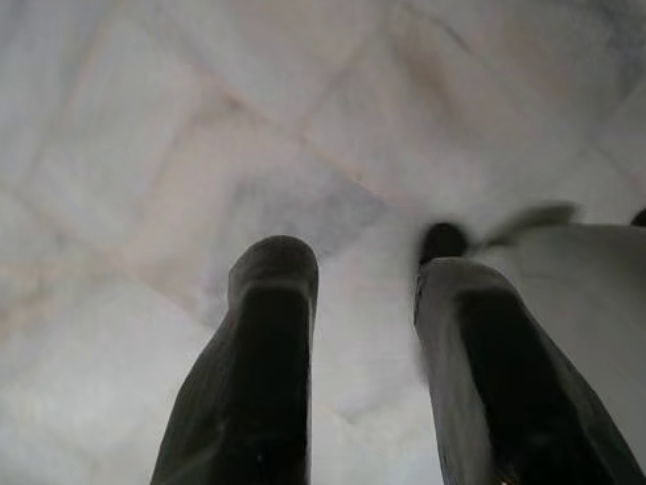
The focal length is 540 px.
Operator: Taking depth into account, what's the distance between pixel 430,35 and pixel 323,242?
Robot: That's roughly 279 mm.
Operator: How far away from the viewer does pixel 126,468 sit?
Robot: Its depth is about 718 mm.
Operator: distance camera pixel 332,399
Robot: I'd say 686 mm.
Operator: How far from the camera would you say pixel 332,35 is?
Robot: Approximately 628 mm.
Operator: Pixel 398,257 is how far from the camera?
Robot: I'd estimate 659 mm.
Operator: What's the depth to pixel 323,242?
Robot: Close to 662 mm.
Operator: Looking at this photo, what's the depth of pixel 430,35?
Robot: I'd say 622 mm.
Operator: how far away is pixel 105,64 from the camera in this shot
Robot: Looks like 649 mm.
